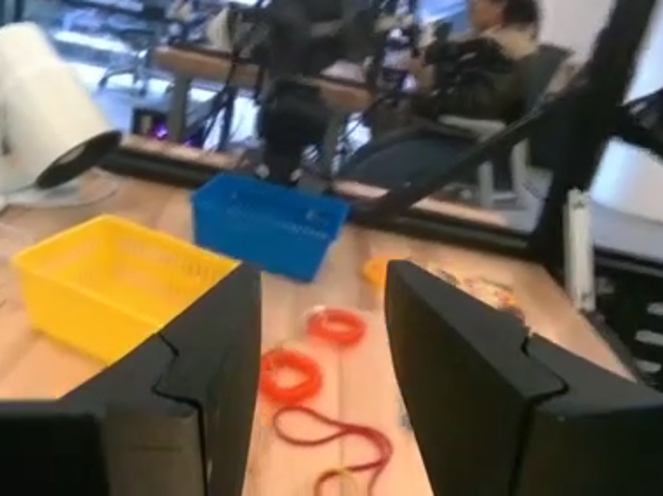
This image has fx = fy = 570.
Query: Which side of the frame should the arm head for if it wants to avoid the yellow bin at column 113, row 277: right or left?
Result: right
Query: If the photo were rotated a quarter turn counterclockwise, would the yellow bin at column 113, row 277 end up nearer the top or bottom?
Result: bottom
